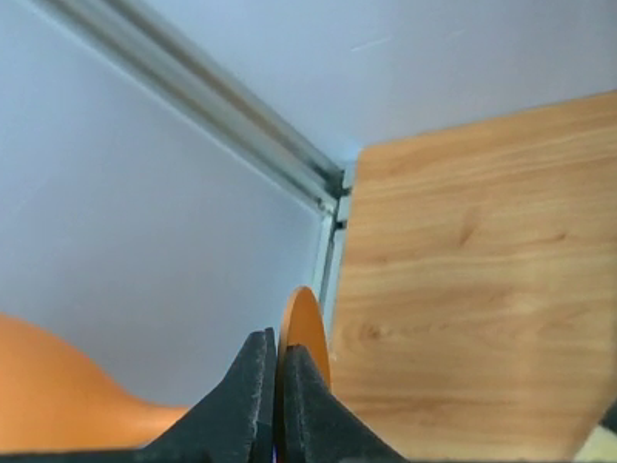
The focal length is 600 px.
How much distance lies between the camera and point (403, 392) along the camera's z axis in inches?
14.64

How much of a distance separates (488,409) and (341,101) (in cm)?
22.7

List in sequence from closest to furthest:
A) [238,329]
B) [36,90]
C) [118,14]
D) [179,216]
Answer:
1. [36,90]
2. [118,14]
3. [179,216]
4. [238,329]

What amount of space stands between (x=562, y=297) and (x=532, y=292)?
0.65 inches

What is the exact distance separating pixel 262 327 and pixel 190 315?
2.86 inches

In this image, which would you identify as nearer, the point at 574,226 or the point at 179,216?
the point at 574,226

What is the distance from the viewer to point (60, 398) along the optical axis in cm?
16.8

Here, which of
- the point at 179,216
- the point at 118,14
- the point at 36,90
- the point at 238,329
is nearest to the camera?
the point at 36,90

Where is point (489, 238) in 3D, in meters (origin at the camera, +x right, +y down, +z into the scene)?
(0.113, 0.005, 0.381)

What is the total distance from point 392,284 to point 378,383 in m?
0.07

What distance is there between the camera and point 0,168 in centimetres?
31.5

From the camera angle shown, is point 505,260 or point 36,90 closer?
point 36,90

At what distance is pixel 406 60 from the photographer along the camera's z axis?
382 mm

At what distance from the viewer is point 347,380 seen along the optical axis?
400mm

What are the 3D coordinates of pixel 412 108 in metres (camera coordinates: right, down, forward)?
(0.071, -0.084, 0.426)

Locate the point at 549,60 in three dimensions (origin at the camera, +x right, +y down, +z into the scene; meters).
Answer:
(0.140, -0.099, 0.363)

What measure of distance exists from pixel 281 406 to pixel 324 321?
0.35 meters

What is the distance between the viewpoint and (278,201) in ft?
1.59

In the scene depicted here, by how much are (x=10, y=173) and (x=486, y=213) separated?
283mm

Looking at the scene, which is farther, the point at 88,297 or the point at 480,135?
the point at 480,135

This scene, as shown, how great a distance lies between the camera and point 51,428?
16.2 cm

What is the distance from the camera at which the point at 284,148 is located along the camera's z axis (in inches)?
18.60

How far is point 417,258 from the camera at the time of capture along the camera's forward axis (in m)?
0.41
